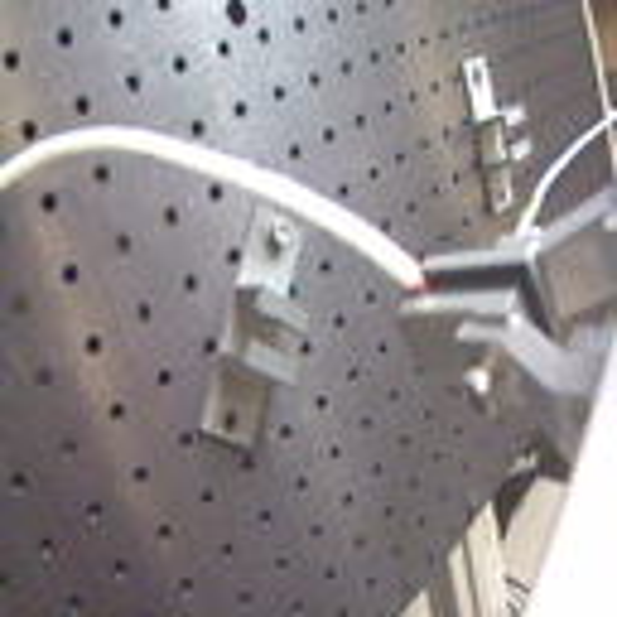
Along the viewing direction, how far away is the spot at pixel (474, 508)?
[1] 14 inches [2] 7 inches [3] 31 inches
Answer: 1
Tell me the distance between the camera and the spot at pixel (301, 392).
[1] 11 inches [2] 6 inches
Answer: 1
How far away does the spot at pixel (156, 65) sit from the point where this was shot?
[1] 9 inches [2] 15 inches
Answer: 1
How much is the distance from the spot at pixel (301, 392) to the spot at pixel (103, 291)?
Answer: 4 inches.
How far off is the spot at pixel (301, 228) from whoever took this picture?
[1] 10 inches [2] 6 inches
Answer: 1
